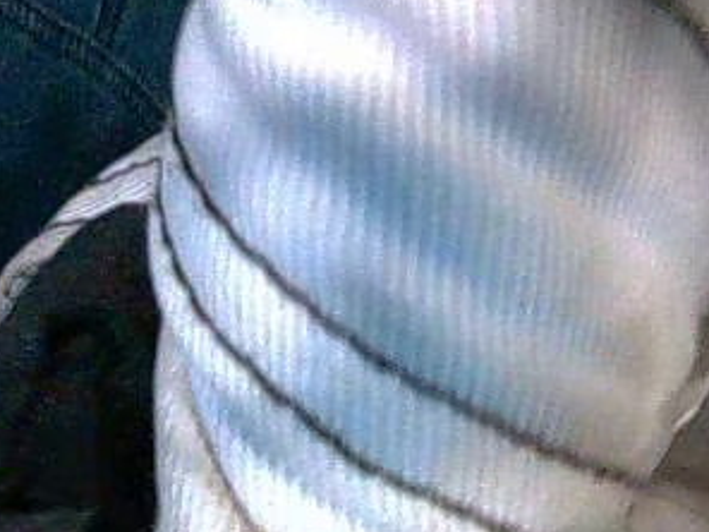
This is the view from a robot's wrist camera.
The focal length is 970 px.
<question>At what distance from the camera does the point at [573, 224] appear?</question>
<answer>62 mm or so.</answer>
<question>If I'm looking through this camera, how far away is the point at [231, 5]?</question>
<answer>Roughly 63 mm.</answer>
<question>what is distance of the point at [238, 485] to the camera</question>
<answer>I'd estimate 64 mm.</answer>
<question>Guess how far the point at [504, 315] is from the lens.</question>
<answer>Estimated at 62 mm.</answer>
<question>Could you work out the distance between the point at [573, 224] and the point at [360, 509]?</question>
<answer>Somewhere around 23 mm.</answer>
